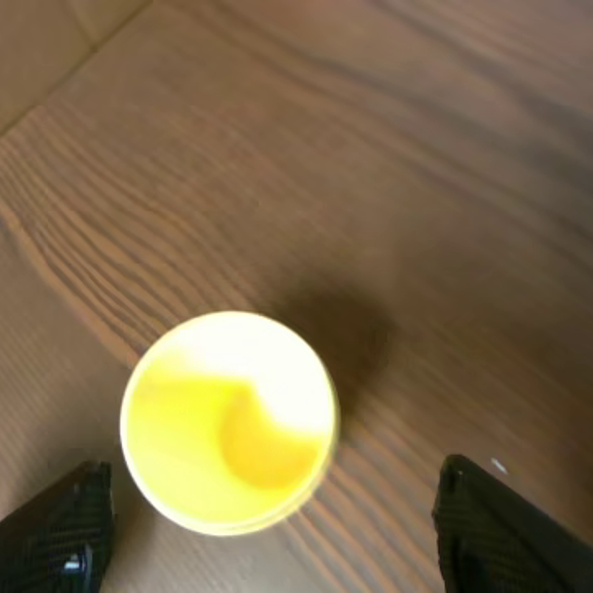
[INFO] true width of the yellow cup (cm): 7.6
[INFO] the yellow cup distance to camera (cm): 26.6
